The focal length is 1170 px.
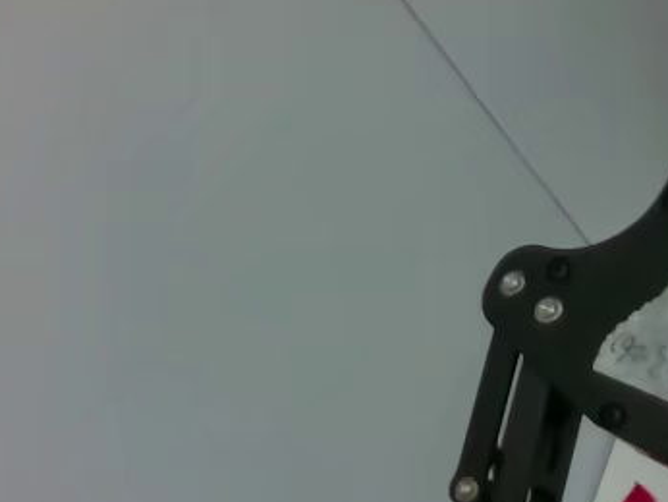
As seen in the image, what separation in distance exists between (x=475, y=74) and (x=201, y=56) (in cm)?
19.9

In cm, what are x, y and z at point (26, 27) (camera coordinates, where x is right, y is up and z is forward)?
(-12.0, 8.7, 46.2)

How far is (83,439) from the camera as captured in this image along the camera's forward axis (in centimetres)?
44.0

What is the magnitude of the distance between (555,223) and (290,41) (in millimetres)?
211

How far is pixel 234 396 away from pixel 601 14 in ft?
1.33

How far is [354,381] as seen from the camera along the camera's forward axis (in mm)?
550

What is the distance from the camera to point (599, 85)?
756 mm

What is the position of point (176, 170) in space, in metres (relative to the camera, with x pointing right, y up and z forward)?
(-0.067, 0.034, 0.501)

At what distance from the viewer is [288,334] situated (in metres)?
0.53

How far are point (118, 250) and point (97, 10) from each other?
0.329 feet

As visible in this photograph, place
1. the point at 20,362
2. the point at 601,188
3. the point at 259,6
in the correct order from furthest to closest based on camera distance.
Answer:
the point at 601,188, the point at 259,6, the point at 20,362

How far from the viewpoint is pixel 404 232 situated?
0.60 metres

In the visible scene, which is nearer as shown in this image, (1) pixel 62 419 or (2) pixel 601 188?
(1) pixel 62 419

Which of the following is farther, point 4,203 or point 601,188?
point 601,188

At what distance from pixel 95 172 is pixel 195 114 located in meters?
0.06

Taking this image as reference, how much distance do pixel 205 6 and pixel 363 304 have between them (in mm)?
156

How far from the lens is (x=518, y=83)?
69.6 cm

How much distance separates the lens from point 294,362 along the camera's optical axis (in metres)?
0.53

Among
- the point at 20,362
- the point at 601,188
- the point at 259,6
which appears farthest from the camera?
the point at 601,188

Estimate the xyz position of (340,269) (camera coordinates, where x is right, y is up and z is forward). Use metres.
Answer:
(0.003, -0.009, 0.559)

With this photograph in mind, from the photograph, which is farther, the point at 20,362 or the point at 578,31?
the point at 578,31

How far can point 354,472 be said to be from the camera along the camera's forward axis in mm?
535

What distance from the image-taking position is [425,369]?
1.925 feet
